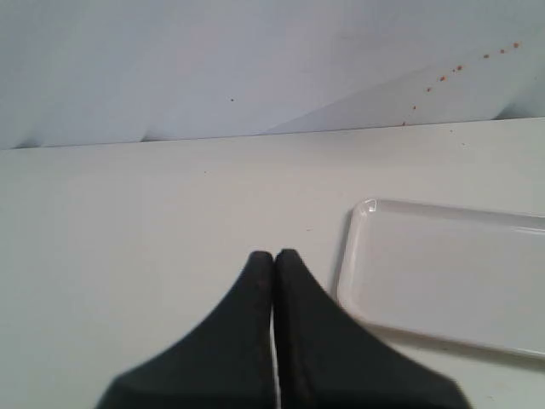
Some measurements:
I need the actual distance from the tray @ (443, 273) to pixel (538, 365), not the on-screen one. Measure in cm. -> About 10.5 cm apart.
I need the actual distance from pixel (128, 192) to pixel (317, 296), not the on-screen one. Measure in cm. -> About 50.6 cm apart.
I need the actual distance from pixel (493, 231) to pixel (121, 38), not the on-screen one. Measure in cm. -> About 53.9 cm apart.
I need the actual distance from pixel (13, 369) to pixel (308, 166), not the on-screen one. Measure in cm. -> About 40.2 cm apart.
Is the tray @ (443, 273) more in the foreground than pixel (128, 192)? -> yes
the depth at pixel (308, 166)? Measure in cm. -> It's about 59.1 cm away.
